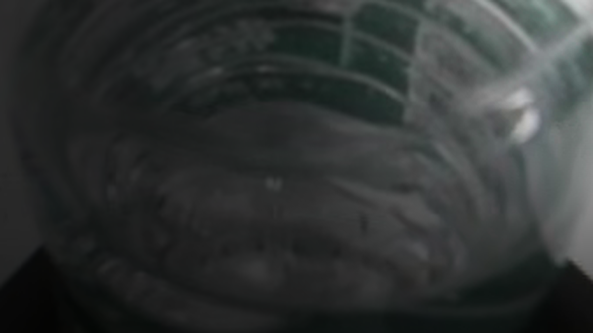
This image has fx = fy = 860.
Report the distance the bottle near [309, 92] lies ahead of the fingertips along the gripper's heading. 3.5 in.
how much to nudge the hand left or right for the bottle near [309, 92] 0.2 in to the right.
